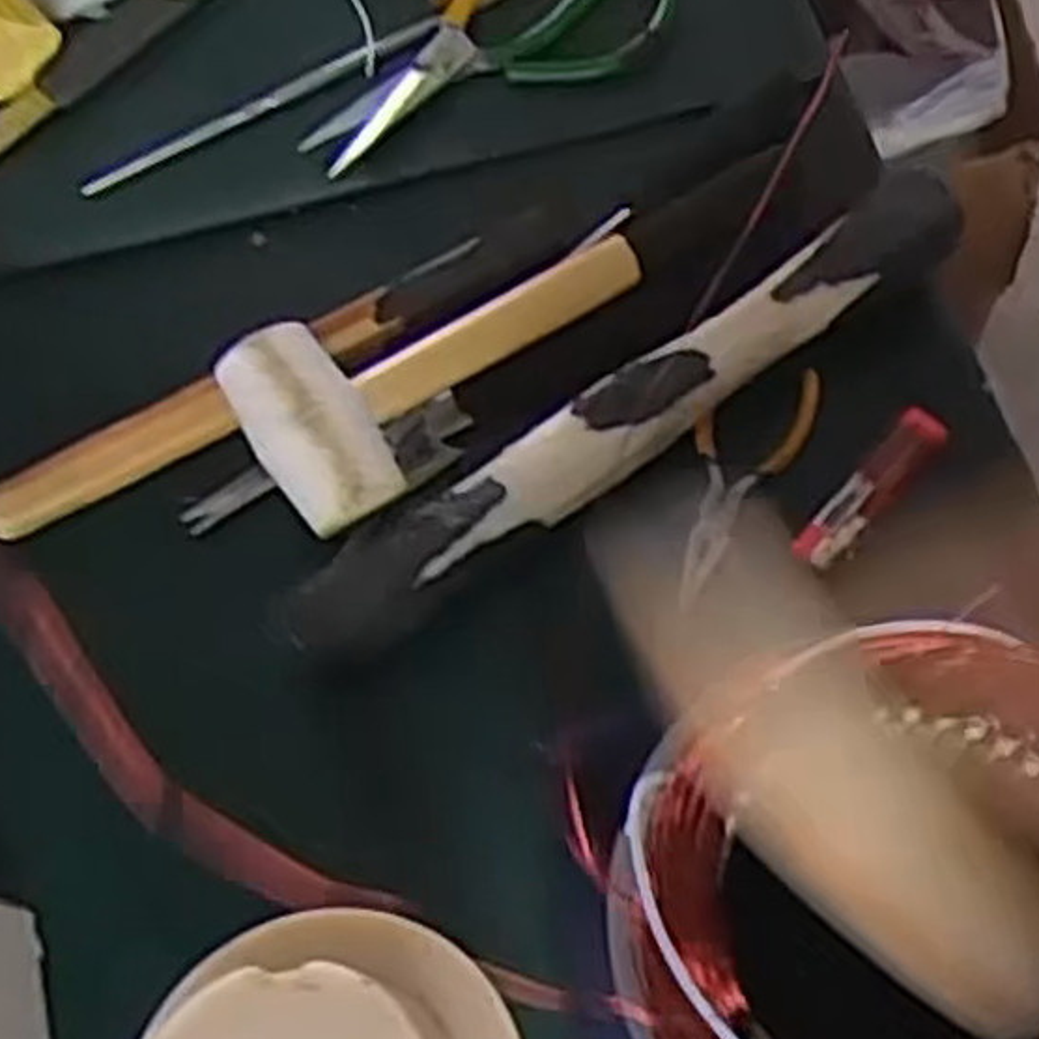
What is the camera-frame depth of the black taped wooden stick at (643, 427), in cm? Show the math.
Edge pixels: (296, 646), (953, 196)
Real size across the view: about 32.2 cm
Size in pixels = sqrt((953 - 296)^2 + (646 - 196)^2) = 796 px
Focal length: about 1370 px
Distance from the camera = focal length * real size / size in pixels = 1370 * 32.2 / 796 = 55.4 cm
